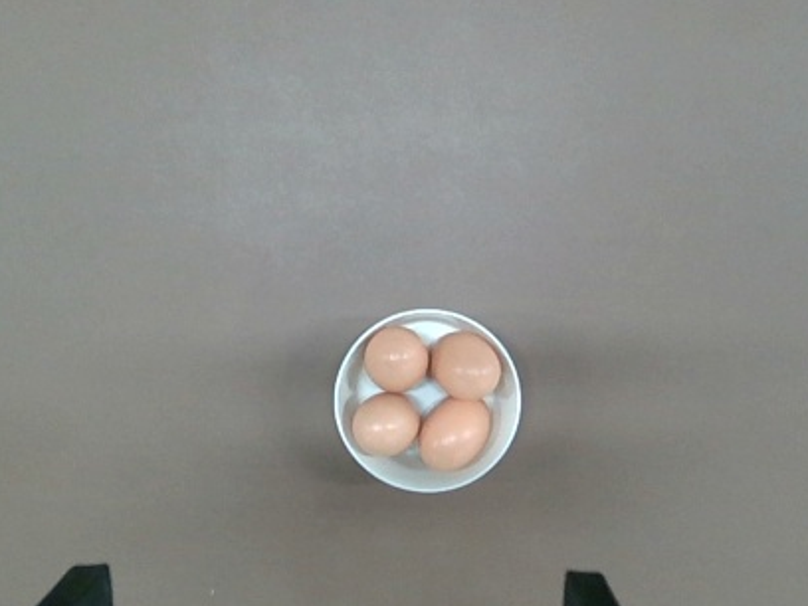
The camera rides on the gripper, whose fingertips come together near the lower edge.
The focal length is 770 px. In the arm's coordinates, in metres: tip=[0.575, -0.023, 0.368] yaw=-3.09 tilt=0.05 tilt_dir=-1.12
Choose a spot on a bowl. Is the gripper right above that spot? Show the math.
Bowl: at (401, 472)
Spot straight below the gripper: (382, 366)
Gap right in the picture ≈ 0.011 m
Gap up in the picture ≈ -0.073 m
Picture right, in the arm's axes = (cos(yaw), sin(yaw)) = (cos(-3.09), sin(-3.09)) = (-0.999, -0.052)
Picture up, in the arm's axes = (-sin(yaw), cos(yaw)) = (0.052, -0.999)
Move = gap right × picture right + gap up × picture up = 0.011 × (-0.999, -0.052) + (-0.073) × (0.052, -0.999) = (-0.015, 0.072) m
Target = tip + move = (0.575, -0.023) + (-0.015, 0.072) = (0.560, 0.049) m
Length of the move = √((-0.015)² + 0.072²) = 0.074 m
Lined up (within 0.02 m)? 0.074 ≥ 0.02, so no
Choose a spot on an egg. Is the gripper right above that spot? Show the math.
Egg: at (458, 424)
Spot straight below the gripper: (382, 366)
Gap right in the picture ≈ 0.048 m
Gap up in the picture ≈ -0.040 m
Picture right, in the arm's axes = (cos(yaw), sin(yaw)) = (cos(-3.09), sin(-3.09)) = (-0.999, -0.052)
Picture up, in the arm's axes = (-sin(yaw), cos(yaw)) = (0.052, -0.999)
Move = gap right × picture right + gap up × picture up = 0.048 × (-0.999, -0.052) + (-0.040) × (0.052, -0.999) = (-0.050, 0.037) m
Target = tip + move = (0.575, -0.023) + (-0.050, 0.037) = (0.525, 0.014) m
Length of the move = √((-0.050)² + 0.037²) = 0.062 m
Lined up (within 0.02 m)? 0.062 ≥ 0.02, so no
